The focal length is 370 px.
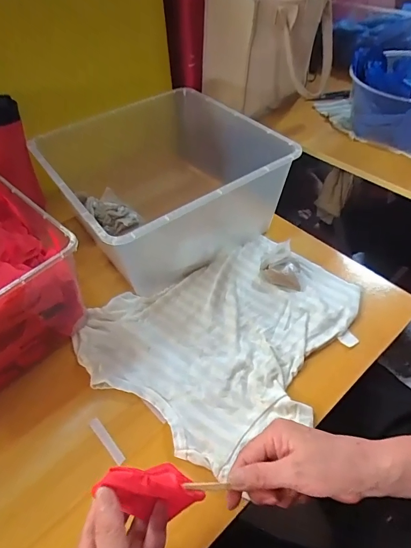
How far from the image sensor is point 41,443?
0.41 m

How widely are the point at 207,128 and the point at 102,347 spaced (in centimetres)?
43.6

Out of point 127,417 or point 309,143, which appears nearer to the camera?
point 127,417

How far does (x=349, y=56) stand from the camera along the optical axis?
0.98 meters

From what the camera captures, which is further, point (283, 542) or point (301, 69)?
point (301, 69)

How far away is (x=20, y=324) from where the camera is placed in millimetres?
408

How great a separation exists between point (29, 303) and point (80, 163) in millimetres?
320

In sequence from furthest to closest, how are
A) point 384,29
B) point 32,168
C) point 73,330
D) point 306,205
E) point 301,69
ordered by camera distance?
point 306,205
point 384,29
point 301,69
point 32,168
point 73,330

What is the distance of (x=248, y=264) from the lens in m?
0.57

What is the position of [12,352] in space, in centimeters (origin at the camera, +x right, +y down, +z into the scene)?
(-22.1, 9.0, 42.5)

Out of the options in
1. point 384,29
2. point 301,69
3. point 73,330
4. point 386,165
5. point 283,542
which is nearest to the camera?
point 283,542

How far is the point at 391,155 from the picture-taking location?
2.200 ft

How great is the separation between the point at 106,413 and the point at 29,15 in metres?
0.74

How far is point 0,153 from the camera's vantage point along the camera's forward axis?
537 millimetres

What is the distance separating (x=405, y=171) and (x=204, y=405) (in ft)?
1.69

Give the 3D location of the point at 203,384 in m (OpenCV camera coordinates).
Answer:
(-0.003, 0.128, 0.433)

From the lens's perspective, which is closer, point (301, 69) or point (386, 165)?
point (386, 165)

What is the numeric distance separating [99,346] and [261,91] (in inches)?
23.72

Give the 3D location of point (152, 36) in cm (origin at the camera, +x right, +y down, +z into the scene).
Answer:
(-10.2, -45.3, 70.8)

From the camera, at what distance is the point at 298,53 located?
0.71m

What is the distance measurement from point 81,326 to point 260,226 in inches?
12.22

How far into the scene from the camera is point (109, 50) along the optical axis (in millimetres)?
752

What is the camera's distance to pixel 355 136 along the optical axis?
70.5 cm
